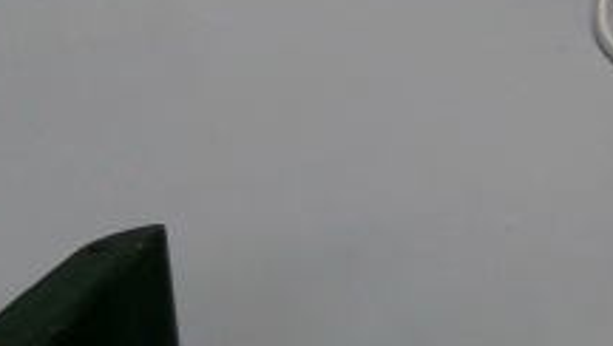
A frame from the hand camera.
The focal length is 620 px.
Which lies at the greater depth: the spot at (197, 109) or the spot at (131, 282)?
The spot at (197, 109)

If I'm looking through this camera, how far away is the spot at (438, 83)?
28.8 centimetres

Need depth of the spot at (498, 302) from the camera.
19.0 centimetres

